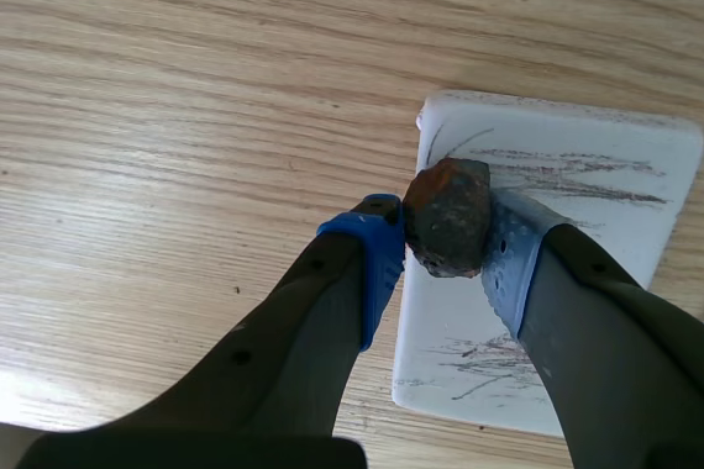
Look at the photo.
The estimated width of the dark brownish mineral is 2.2 centimeters.
From the viewpoint of this photo, the dark brownish mineral is 12.5 centimeters away.
